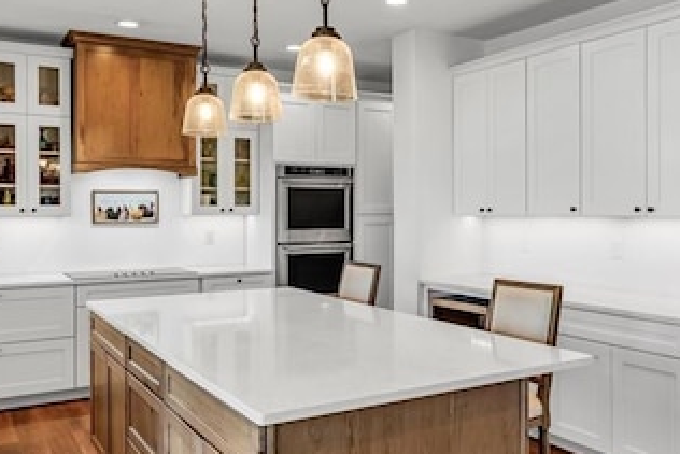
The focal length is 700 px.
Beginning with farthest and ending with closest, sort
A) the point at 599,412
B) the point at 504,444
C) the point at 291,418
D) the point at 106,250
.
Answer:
the point at 106,250 > the point at 599,412 > the point at 504,444 > the point at 291,418

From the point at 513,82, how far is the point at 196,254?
118 inches

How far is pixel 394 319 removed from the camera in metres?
3.03

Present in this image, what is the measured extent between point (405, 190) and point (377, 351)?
2.77 meters

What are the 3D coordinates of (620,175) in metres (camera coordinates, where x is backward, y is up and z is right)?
(-3.77, 0.29, 1.56)

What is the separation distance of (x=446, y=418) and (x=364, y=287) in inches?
68.0

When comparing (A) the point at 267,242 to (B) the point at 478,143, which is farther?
(A) the point at 267,242

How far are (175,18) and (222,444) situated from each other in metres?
3.45

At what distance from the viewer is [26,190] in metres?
5.13

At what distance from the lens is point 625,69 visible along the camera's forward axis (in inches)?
146

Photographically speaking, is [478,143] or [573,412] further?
[478,143]

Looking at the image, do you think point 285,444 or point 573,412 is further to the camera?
point 573,412

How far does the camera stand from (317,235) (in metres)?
6.06

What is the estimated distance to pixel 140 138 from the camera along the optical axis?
17.3 ft

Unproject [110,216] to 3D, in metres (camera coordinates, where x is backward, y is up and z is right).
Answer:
(-5.61, 0.09, -1.79)

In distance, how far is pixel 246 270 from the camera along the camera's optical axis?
5.65 metres

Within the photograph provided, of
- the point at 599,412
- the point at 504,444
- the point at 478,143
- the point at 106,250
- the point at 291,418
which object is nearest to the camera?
the point at 291,418

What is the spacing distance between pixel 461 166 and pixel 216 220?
223 centimetres

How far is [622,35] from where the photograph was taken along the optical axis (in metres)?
3.70

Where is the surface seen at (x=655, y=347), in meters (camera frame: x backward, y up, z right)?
(-3.26, -0.57, 1.50)

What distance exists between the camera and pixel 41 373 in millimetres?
4899

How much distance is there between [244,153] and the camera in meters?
5.87

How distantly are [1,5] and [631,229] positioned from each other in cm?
409
